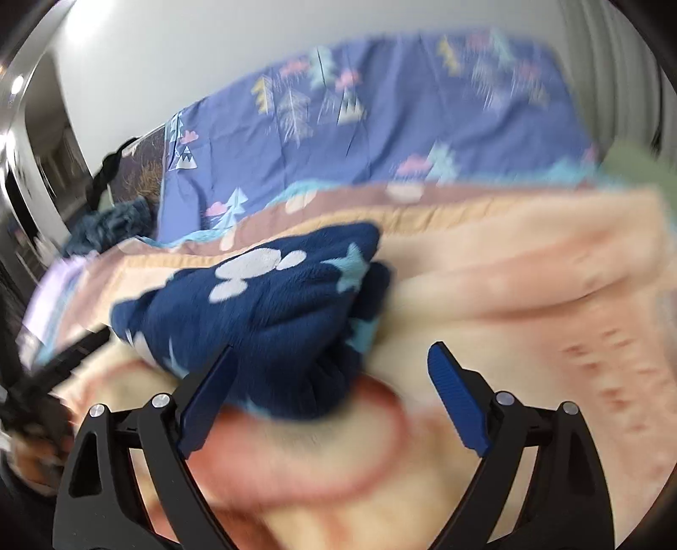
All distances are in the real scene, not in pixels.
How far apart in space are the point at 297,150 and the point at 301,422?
0.70m

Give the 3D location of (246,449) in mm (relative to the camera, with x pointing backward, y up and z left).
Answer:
(-155, -128, 66)

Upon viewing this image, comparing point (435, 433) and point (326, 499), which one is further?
point (435, 433)

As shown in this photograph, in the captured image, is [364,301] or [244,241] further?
[244,241]

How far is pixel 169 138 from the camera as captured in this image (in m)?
0.76

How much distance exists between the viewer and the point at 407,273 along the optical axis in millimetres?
296

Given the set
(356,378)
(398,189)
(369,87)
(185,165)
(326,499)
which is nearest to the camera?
(326,499)

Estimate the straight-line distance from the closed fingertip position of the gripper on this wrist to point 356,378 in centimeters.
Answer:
8.6

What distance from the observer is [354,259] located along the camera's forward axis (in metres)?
0.23

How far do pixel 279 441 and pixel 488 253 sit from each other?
1.012 feet

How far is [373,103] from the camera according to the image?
1.989ft

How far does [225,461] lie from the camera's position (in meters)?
0.15

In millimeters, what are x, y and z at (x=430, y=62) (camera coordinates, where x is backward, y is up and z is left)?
(-533, 621, -274)

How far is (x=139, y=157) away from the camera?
809 millimetres

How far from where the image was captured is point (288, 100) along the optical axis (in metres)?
0.65

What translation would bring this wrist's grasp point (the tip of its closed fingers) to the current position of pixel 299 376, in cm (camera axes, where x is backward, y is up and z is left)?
(-2.5, -2.6, 2.4)

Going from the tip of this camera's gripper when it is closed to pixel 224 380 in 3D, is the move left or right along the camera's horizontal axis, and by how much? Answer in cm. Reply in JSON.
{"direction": "left", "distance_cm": 4.7}

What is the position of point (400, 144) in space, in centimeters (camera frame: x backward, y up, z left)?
(-62.3, 35.2, -17.3)

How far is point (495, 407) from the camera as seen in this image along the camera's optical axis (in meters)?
0.07

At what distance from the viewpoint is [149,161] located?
807mm

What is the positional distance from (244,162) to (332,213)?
0.50m

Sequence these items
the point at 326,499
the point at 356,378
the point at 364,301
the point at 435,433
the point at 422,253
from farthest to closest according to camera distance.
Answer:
the point at 422,253
the point at 364,301
the point at 356,378
the point at 435,433
the point at 326,499

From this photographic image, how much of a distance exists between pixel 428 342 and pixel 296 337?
136 millimetres

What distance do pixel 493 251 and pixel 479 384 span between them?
272mm

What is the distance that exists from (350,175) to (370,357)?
0.56 metres

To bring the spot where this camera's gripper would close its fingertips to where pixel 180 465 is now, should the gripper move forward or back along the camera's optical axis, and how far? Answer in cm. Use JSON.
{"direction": "back", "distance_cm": 8.6}
